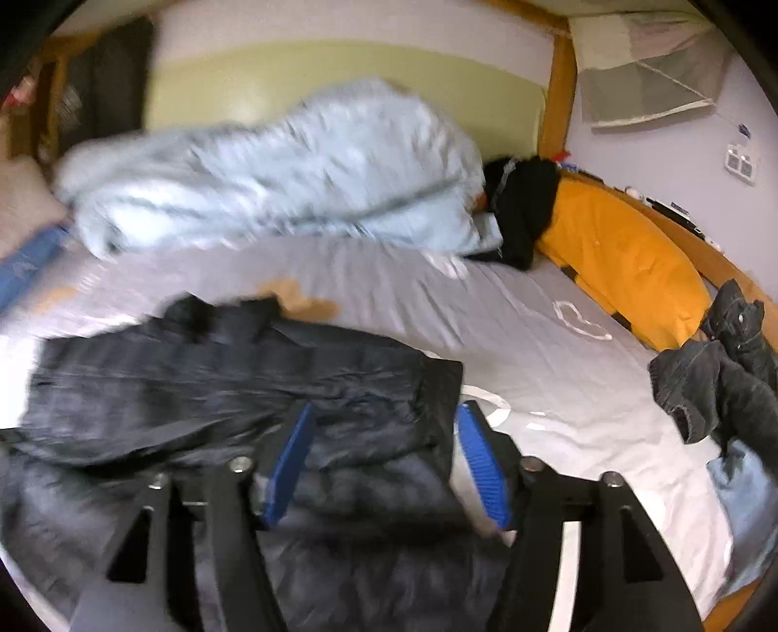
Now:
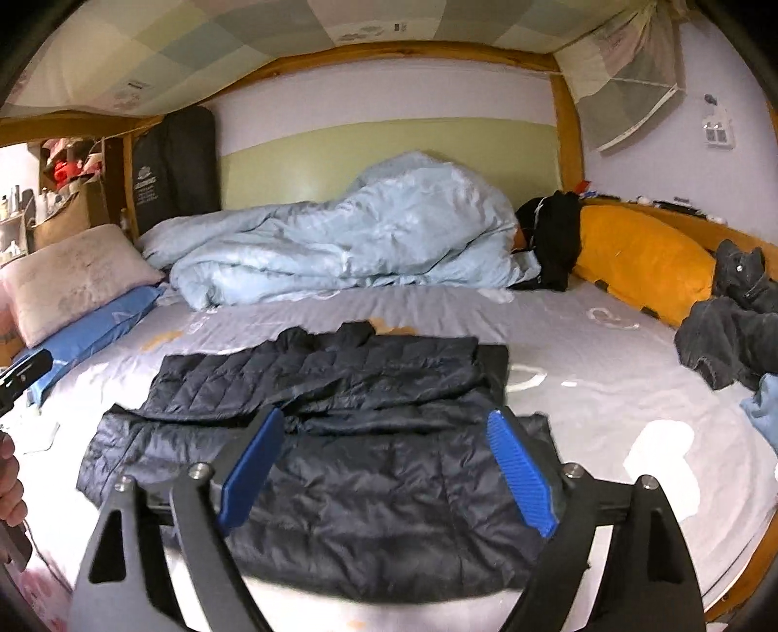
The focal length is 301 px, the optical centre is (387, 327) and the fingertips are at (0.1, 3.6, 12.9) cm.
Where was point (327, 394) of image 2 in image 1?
[199, 443]
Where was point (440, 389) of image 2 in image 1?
[363, 452]
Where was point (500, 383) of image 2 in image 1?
[449, 430]
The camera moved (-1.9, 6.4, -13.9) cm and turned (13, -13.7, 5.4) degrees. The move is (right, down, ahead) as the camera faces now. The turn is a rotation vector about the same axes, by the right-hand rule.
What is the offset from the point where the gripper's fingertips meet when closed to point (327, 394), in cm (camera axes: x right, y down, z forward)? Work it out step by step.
Same point in image 1: (199, 443)
Lens distortion: too large to triangulate
Estimated depth ≈ 32.5 cm
Right of the camera ≈ -6.6 cm
Down from the camera ≈ 7.5 cm
From the fingertips = (right, down, depth) - fingertips = (-6.6, 7.5, 32.5) - (0.1, 3.6, 12.9) = (-6.7, 3.9, 19.6) cm
Between the fingers? no
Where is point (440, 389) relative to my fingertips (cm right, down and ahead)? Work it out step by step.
Same point in image 1: (363, 452)
Lens distortion: small
Corrected for the turn = (363, 452) rotated by (-13, 13.7, -5.4) degrees = (455, 544)
Parallax in y = 544 - 389 = 155 px
Pixels from centre = 544 - 327 = 217 px
Depth = (focal length * move down - pixels from centre * move ahead) / parallax = (301 * 6.4 - 217 * (-13.9)) / 155 = (1926.4 - (-3016.3)) / 155 = 4942.7 / 155 = 31.9 cm
Right of the camera ≈ 5.8 cm
Down from the camera ≈ 6.7 cm
From the fingertips = (right, down, depth) - fingertips = (5.8, 6.7, 31.9) - (0.1, 3.6, 12.9) = (5.7, 3.1, 19.0) cm
Between the fingers? no
